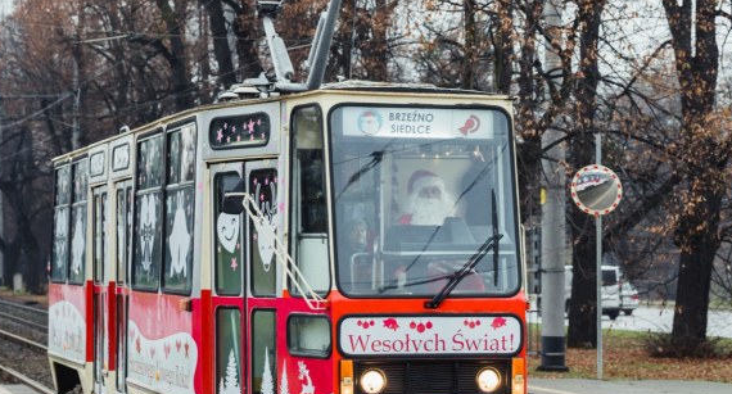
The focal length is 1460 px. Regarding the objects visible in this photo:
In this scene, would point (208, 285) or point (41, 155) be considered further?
point (41, 155)

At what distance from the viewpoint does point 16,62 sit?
5476 cm

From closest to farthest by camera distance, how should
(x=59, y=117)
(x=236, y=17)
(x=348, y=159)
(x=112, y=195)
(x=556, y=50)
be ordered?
1. (x=348, y=159)
2. (x=112, y=195)
3. (x=556, y=50)
4. (x=236, y=17)
5. (x=59, y=117)

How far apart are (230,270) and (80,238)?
6.06 metres

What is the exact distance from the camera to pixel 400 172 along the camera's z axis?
962 centimetres

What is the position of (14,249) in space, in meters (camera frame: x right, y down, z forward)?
(-17.34, 2.61, 72.80)

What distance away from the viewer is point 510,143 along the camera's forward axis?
996 centimetres

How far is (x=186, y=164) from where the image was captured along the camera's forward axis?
1127 cm

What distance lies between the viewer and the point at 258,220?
1002cm

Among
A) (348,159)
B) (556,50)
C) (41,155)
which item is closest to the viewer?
(348,159)

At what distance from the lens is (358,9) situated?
2547 centimetres

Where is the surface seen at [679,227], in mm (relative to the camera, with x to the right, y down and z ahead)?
(5313, 520, 24557)

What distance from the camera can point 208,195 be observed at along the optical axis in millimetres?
10815

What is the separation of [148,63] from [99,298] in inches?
1161

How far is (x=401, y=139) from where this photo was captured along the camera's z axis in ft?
31.8

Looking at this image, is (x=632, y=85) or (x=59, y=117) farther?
(x=59, y=117)

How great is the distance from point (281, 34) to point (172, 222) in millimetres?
18318

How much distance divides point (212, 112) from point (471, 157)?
2095mm

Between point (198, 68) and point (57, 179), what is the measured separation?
79.2 ft

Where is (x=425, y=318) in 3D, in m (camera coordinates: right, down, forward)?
(0.38, 0.78, 9.38)

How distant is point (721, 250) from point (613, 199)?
12.4 metres

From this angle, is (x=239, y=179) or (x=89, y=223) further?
(x=89, y=223)

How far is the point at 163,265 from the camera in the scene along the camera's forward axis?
11.8 metres
